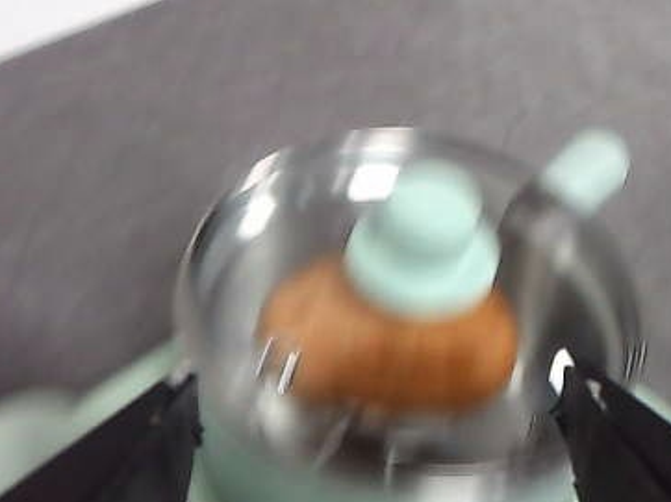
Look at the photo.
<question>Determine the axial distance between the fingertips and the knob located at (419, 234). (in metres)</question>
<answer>About 0.130 m along the axis.</answer>
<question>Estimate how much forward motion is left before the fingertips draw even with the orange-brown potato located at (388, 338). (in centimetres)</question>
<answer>That'd be 13.3 cm.</answer>
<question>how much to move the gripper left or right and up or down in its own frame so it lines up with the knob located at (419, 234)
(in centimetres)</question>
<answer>To center the knob located at (419, 234) on the tool axis, the gripper moves 1.0 cm to the right and 3.1 cm down.</answer>
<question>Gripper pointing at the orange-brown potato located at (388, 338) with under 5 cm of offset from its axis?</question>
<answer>nope</answer>
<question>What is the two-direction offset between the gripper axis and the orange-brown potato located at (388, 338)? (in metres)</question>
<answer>The gripper should go 0.001 m to the right and 0.069 m down.</answer>
